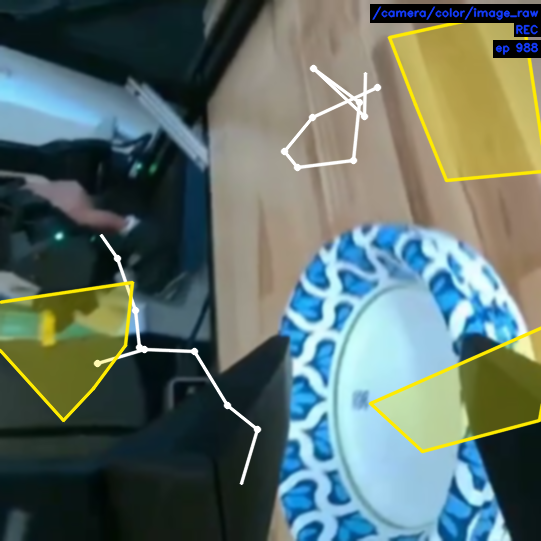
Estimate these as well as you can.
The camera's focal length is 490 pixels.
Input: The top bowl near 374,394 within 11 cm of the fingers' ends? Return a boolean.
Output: False
